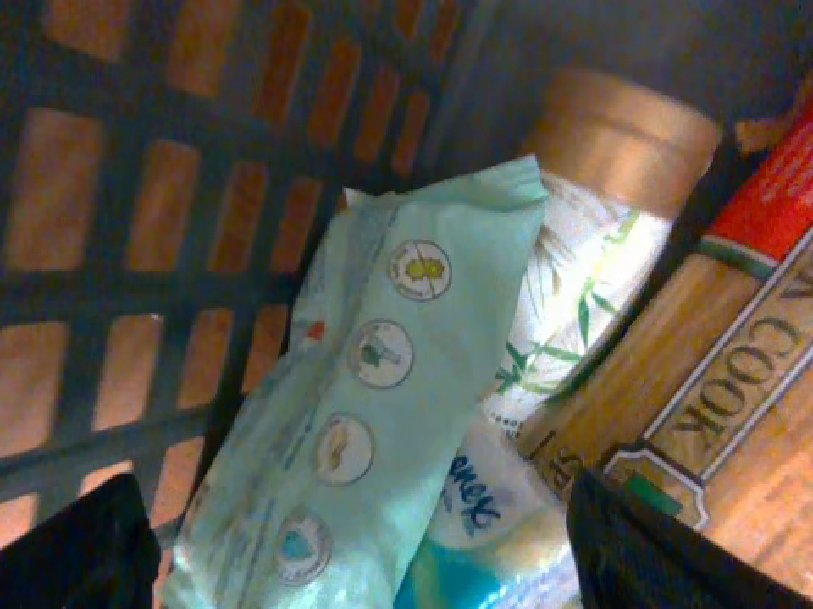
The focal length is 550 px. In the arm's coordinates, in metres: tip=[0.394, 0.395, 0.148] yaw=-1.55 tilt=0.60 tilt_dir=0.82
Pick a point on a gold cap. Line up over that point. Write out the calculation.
Gold cap: at (624, 141)
Where the gripper would land: (412, 454)
Gap right in the image: about 0.040 m
Gap up in the image: about 0.073 m
Image right, in the arm's axes = (cos(yaw), sin(yaw)) = (cos(-1.55), sin(-1.55)) = (0.021, -1.000)
Image up, in the arm's axes = (-sin(yaw), cos(yaw)) = (1.000, 0.021)
Move = gap right * image right + gap up * image up = 0.040 * (0.021, -1.000) + 0.073 * (1.000, 0.021) = (0.074, -0.038) m
Target = tip + move = (0.394, 0.395) + (0.074, -0.038) = (0.468, 0.357) m
Length of the move = sqrt(0.074^2 + (-0.038)^2) = 0.083 m
Already lined up (within 0.02 m)? 0.083 >= 0.02, so no
